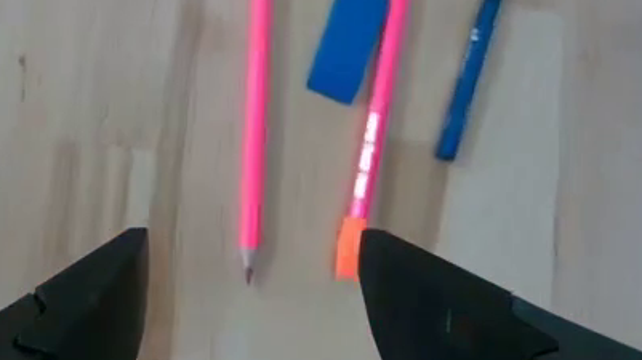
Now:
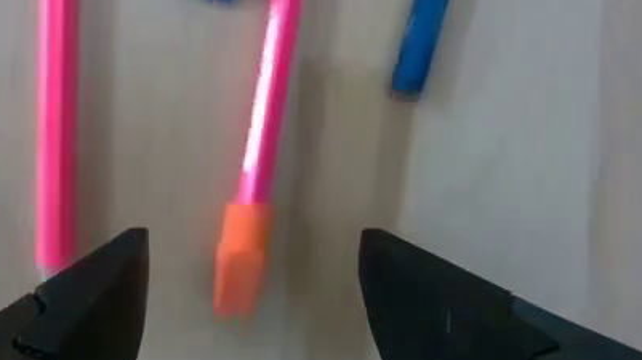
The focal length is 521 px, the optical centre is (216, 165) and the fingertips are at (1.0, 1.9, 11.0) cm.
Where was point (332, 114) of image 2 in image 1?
[402, 169]
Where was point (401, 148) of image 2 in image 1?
[440, 192]
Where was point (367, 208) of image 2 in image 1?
[419, 229]
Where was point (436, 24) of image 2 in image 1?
[463, 120]
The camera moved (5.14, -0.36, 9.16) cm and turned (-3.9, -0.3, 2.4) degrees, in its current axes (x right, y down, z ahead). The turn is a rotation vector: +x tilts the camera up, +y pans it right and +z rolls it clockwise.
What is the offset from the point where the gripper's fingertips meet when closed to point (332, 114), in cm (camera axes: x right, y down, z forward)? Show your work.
Same point in image 1: (402, 169)
Lens distortion: small
Corrected for the turn = (402, 169) rotated by (3.9, 0.3, -2.4) degrees = (405, 126)
Parallax in x = 405 - 332 = 73 px
Pixels from centre = 405 - 216 = 189 px
Depth = (focal length × move right - pixels from centre × move ahead) / parallax = (521 × 5.14 - 189 × 9.16) / 73 = (2677.94 - 1731.24) / 73 = 946.7 / 73 = 13.0 cm
Right of the camera = (x - centre x) × depth / focal length = (332 - 216) × 13.0 / 521 = 2.9 cm
Down from the camera = (y - centre y) × depth / focal length = (114 - 165) × 13.0 / 521 = -1.3 cm
Offset = (right, down, depth) - fingertips = (2.9, -1.3, 13.0) - (1.0, 1.9, 11.0) = (1.9, -3.2, 2.0) cm
Between the fingers? no
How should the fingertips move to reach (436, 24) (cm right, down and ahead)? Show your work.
Same point in image 1: (463, 120)
Lens distortion: small
Corrected for the turn = (463, 120) rotated by (3.9, 0.3, -2.4) degrees = (466, 73)
Parallax in y = 73 - 24 = 49 px
Pixels from centre = 73 - 165 = -92 px
Depth = (focal length × move down - pixels from centre × move ahead) / parallax = (521 × (-0.36) - (-92) × 9.16) / 49 = (-187.56 - (-842.72)) / 49 = 655.16 / 49 = 13.4 cm
Right of the camera = (x - centre x) × depth / focal length = (436 - 216) × 13.4 / 521 = 5.7 cm
Down from the camera = (y - centre y) × depth / focal length = (24 - 165) × 13.4 / 521 = -3.6 cm
Offset = (right, down, depth) - fingertips = (5.7, -3.6, 13.4) - (1.0, 1.9, 11.0) = (4.7, -5.5, 2.4) cm
Between the fingers? no
